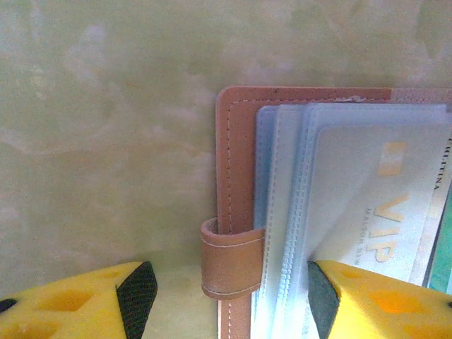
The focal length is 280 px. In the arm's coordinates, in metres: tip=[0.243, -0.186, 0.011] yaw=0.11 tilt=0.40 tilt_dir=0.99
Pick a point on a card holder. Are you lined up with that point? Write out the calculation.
Card holder: at (233, 176)
Spot straight below the gripper: (229, 256)
Error right in the image ~ 0.000 m
Error up in the image ~ 0.029 m
Image right, in the arm's axes = (cos(yaw), sin(yaw)) = (cos(0.11), sin(0.11)) = (0.994, 0.110)
Image up, in the arm's axes = (-sin(yaw), cos(yaw)) = (-0.110, 0.994)
Move = error right * image right + error up * image up = 0.000 * (0.994, 0.110) + 0.029 * (-0.110, 0.994) = (-0.003, 0.029) m
Goal = tip + move = (0.243, -0.186) + (-0.003, 0.029) = (0.240, -0.157) m
Distance to move = sqrt((-0.003)**2 + 0.029**2) = 0.029 m
Lined up (within 0.02 m)? 0.029 >= 0.02, so no
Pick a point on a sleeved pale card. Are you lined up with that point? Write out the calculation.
Sleeved pale card: at (381, 205)
Spot straight below the gripper: (229, 256)
Error right in the image ~ 0.048 m
Error up in the image ~ 0.019 m
Image right, in the arm's axes = (cos(yaw), sin(yaw)) = (cos(0.11), sin(0.11)) = (0.994, 0.110)
Image up, in the arm's axes = (-sin(yaw), cos(yaw)) = (-0.110, 0.994)
Move = error right * image right + error up * image up = 0.048 * (0.994, 0.110) + 0.019 * (-0.110, 0.994) = (0.046, 0.024) m
Goal = tip + move = (0.243, -0.186) + (0.046, 0.024) = (0.289, -0.162) m
Distance to move = sqrt(0.046**2 + 0.024**2) = 0.052 m
Lined up (within 0.02 m)? 0.052 >= 0.02, so no
